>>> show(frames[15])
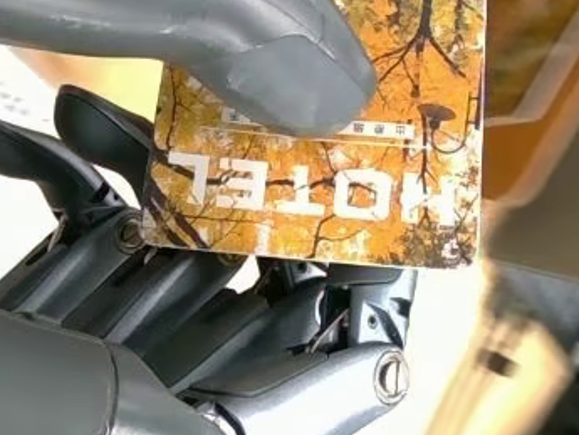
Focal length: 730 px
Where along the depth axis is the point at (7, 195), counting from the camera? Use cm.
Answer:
29.5
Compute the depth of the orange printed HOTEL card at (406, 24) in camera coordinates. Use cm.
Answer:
13.1
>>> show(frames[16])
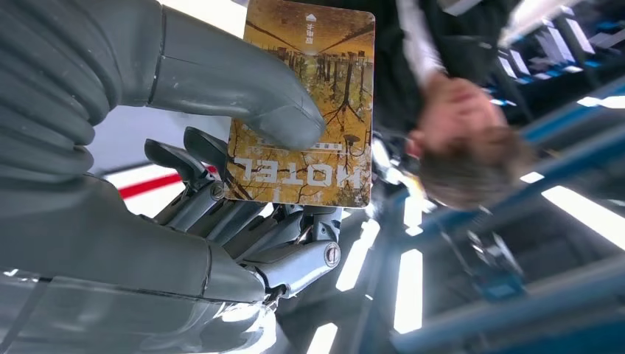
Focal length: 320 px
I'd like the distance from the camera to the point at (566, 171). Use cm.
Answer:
330.1
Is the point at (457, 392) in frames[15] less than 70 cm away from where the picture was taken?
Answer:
Yes.
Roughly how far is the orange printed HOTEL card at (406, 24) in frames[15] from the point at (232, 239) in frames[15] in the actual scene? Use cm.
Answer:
5.0
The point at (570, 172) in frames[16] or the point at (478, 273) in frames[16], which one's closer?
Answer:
point at (478, 273) in frames[16]
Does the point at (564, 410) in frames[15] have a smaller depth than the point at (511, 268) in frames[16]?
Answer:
Yes.
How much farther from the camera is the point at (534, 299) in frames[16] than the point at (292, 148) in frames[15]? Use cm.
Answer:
187.0
